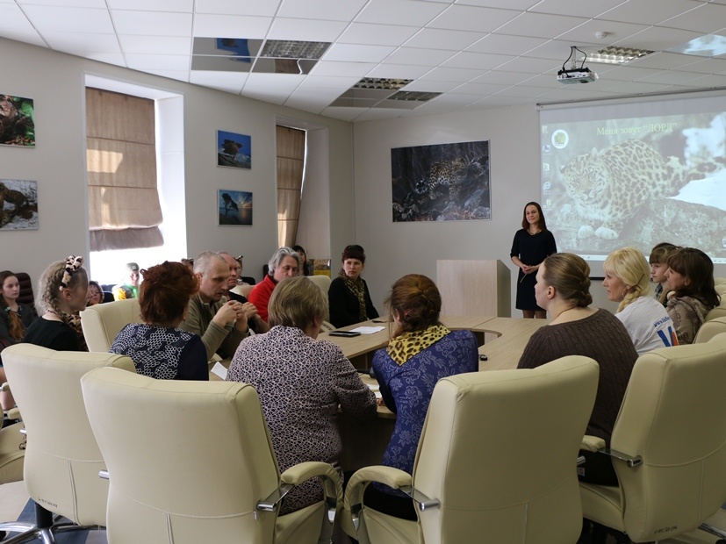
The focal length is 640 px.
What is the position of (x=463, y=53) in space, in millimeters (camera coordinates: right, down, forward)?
(1044, -2255, 6656)

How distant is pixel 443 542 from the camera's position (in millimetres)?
1822

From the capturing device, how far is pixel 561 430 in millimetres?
1885

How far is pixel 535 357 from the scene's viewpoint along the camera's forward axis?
8.31 ft

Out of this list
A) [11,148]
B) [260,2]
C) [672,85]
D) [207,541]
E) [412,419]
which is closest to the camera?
[207,541]

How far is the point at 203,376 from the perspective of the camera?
2613mm

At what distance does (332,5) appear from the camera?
5.16 metres

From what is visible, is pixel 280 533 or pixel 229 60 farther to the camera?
pixel 229 60

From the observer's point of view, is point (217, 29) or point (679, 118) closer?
point (217, 29)

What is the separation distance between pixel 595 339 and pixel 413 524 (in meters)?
1.00

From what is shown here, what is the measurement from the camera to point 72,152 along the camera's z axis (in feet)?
21.4

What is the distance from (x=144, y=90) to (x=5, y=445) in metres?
5.46

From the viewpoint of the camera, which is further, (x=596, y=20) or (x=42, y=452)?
(x=596, y=20)

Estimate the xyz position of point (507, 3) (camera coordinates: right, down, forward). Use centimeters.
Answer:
(116, -215, 516)

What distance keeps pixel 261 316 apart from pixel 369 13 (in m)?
2.68

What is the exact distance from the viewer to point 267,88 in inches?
319

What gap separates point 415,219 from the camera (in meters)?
10.5

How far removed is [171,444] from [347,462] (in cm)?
148

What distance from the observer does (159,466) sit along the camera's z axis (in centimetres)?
184

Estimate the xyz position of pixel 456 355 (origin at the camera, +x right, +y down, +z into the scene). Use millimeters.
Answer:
(335, 302, 2320)

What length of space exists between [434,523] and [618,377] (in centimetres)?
104

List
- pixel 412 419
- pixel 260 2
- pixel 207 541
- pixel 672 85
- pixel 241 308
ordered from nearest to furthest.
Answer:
pixel 207 541 < pixel 412 419 < pixel 241 308 < pixel 260 2 < pixel 672 85

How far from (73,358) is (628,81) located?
301 inches
